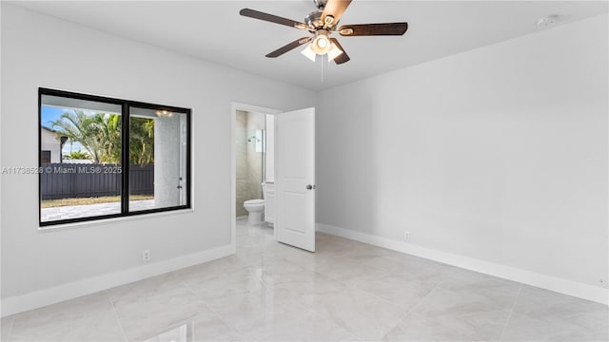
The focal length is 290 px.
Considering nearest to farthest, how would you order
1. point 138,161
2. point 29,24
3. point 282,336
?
1. point 282,336
2. point 29,24
3. point 138,161

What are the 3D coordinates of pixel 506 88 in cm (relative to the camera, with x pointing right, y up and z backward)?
(228, 93, -321)

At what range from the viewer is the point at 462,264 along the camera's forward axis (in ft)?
11.6

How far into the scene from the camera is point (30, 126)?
2.57 m

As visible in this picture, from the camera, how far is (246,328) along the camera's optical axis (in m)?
2.26

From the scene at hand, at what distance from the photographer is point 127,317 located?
2402mm

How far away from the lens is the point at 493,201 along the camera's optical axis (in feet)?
10.9

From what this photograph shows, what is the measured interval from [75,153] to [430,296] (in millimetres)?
3846

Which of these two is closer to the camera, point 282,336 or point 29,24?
point 282,336

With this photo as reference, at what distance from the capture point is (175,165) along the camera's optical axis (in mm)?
3662

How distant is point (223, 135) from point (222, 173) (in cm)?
53

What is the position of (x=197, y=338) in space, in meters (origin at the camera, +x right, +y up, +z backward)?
(-0.80, -1.25, -2.12)

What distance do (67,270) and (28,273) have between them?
0.89ft

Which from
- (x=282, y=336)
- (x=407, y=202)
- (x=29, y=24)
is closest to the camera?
(x=282, y=336)

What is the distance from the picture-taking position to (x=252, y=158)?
6906 mm

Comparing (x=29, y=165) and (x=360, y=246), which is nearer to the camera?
(x=29, y=165)

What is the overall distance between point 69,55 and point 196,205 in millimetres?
2020

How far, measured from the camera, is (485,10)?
8.45 feet

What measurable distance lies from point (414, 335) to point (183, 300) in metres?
2.06

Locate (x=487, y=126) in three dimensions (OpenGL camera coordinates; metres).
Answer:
(2.15, 0.52, -3.36)

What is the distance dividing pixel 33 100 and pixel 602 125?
207 inches

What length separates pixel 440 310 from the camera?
254 cm
